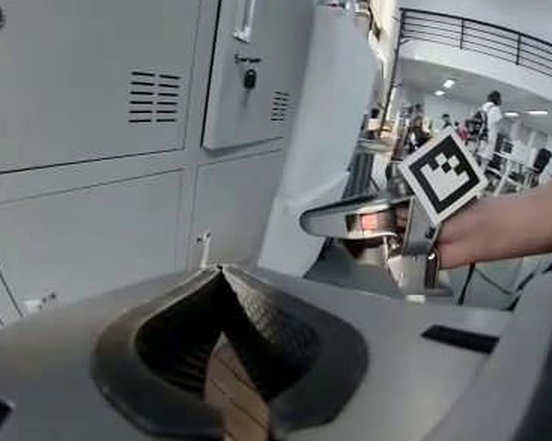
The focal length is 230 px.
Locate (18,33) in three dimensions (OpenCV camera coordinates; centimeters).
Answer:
(-20.0, -13.9, 6.3)

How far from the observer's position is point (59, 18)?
0.271 feet

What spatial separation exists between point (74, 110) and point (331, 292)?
0.250 metres

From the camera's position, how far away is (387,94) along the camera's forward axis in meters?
1.917

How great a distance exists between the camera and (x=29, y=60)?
8.3 cm

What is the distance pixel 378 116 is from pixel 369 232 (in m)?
2.458

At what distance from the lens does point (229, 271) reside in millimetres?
107

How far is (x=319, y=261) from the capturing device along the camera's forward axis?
129.7cm

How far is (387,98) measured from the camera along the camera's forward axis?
1.955 metres

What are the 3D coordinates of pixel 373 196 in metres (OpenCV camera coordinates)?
(0.107, -0.023, 0.251)

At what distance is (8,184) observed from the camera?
11.8cm

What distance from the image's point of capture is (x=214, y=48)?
0.794 ft

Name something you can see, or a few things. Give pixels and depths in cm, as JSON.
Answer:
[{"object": "keyed door", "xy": [253, 2], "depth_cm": 23.5}]

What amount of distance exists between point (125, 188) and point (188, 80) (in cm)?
16.5

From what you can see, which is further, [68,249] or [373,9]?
[373,9]

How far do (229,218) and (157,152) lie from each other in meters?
0.250

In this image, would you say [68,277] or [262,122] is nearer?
[68,277]

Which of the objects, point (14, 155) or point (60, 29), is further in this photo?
point (14, 155)
